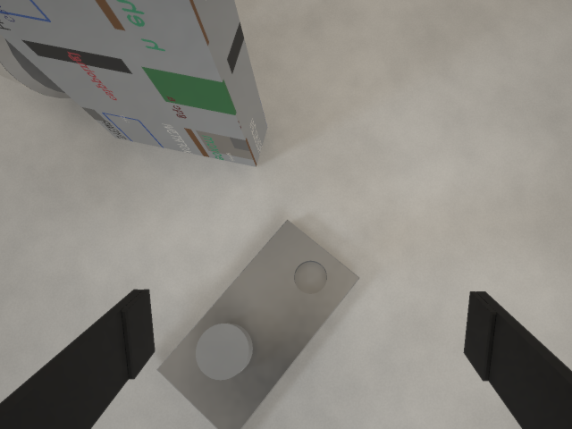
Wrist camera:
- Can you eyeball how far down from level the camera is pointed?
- 73°
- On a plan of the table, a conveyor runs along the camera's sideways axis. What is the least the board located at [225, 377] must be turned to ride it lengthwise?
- 49°
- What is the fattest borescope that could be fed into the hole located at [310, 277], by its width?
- 0.6 inches
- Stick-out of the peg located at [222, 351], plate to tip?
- 0.4 inches
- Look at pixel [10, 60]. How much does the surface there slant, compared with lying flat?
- 80°
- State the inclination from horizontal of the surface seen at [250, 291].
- 0°
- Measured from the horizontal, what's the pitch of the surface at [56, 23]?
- 90°
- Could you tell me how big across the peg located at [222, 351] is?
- 0.9 inches
